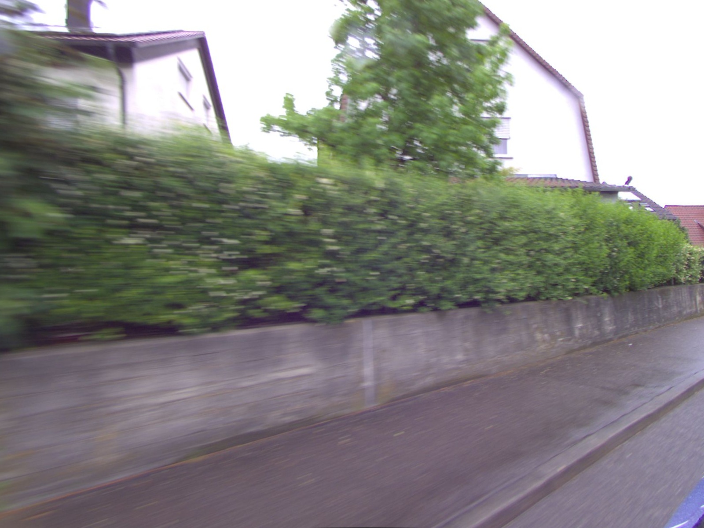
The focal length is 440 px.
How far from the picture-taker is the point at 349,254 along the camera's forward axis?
4.10 m

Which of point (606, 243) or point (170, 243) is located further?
point (606, 243)

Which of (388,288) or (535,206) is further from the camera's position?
(535,206)

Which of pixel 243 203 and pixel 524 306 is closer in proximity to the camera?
pixel 243 203

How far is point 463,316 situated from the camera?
5.23m

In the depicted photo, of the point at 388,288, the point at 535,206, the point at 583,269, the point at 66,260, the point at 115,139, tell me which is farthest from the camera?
the point at 583,269

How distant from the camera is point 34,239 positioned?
9.00 ft

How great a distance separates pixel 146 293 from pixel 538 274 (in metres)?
4.95

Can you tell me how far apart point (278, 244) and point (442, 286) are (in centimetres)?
210

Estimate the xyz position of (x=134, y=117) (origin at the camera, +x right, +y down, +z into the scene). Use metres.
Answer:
(-1.47, -0.95, 2.99)

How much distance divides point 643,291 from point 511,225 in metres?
5.46

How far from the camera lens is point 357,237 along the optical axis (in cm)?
415

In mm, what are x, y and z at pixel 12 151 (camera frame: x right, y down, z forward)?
(-1863, -598, 2463)

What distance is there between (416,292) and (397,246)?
0.61 meters

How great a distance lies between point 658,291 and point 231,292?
9955 millimetres

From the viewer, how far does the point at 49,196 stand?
2.66 meters

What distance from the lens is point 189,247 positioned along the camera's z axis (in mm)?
3221

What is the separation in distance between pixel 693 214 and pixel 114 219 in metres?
64.8

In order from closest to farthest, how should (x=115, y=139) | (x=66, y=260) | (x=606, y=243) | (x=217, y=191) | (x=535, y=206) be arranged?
(x=66, y=260) → (x=115, y=139) → (x=217, y=191) → (x=535, y=206) → (x=606, y=243)

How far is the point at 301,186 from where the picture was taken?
150 inches

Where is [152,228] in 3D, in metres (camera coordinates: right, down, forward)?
(-1.38, -0.24, 3.08)

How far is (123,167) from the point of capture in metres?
2.96

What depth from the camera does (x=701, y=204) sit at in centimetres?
5247
